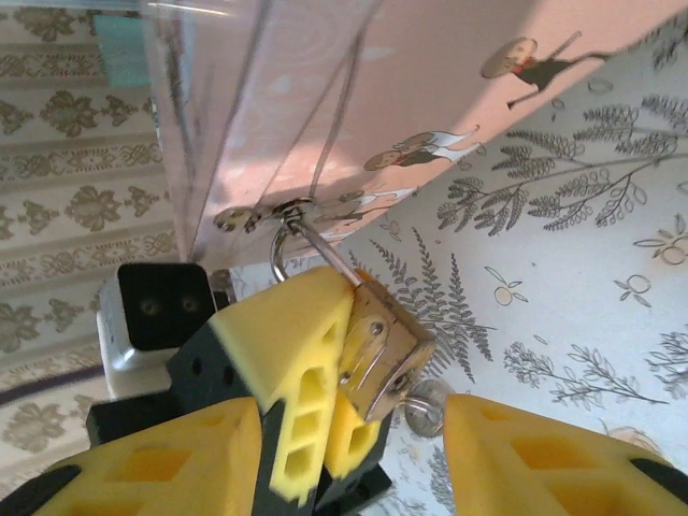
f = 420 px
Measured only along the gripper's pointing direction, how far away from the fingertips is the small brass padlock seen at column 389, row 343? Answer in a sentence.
To be level with the small brass padlock seen at column 389, row 343, the gripper must still advance 1.8cm.
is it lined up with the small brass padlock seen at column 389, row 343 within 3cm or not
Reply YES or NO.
YES
